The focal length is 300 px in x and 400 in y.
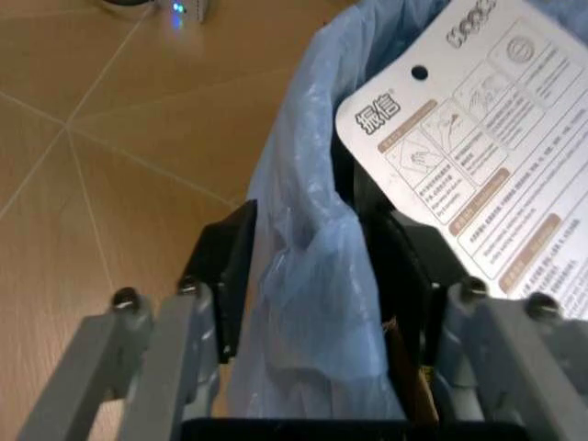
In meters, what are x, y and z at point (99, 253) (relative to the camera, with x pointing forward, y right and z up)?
(0.299, -0.194, -0.024)

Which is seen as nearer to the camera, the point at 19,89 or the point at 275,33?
the point at 19,89

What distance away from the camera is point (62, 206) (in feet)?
0.997

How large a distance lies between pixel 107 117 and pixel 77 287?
0.521 ft

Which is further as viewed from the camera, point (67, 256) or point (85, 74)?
point (85, 74)

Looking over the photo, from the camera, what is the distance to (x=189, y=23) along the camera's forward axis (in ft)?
1.472

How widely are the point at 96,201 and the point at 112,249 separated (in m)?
0.046

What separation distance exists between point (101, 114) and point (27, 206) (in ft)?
0.359

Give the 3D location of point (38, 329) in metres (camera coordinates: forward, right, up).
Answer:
(0.261, -0.224, -0.072)

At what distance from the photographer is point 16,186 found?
29.7cm

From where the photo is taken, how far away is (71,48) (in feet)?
1.224

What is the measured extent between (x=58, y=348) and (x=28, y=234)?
9.2 centimetres

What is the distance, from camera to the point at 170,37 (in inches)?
16.88

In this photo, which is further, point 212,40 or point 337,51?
point 212,40

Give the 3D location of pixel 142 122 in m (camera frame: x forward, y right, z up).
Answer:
(0.367, -0.183, 0.091)

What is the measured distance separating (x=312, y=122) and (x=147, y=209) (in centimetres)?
27.5

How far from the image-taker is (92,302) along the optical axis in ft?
0.924

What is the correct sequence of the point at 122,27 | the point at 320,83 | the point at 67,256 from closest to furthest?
the point at 320,83, the point at 67,256, the point at 122,27

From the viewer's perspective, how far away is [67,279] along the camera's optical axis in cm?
28.2

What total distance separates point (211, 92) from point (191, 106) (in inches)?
1.36

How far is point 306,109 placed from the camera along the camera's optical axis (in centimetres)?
11.4

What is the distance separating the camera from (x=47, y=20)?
1.233 feet

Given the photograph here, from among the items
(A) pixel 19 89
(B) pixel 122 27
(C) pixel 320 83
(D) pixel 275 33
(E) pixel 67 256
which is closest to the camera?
(C) pixel 320 83
